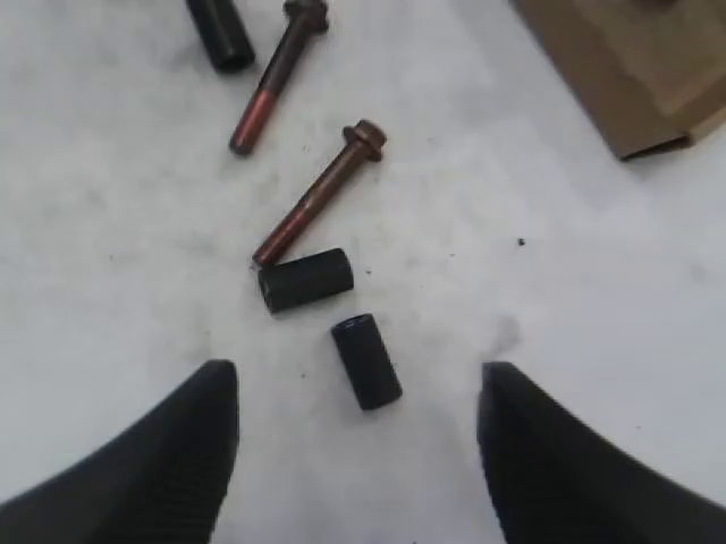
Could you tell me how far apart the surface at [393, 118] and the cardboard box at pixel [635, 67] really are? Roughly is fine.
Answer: Around 13 centimetres.
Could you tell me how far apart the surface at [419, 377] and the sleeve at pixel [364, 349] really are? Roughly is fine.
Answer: Around 3 centimetres.
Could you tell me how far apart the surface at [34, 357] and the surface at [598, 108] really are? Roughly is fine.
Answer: Around 26 centimetres.
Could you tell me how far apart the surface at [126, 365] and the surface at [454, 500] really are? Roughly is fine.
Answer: Around 14 centimetres.
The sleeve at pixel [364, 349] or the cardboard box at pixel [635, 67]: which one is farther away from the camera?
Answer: The cardboard box.
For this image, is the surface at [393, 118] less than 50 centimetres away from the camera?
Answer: yes
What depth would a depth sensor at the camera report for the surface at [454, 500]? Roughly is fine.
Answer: It's about 23 centimetres away.
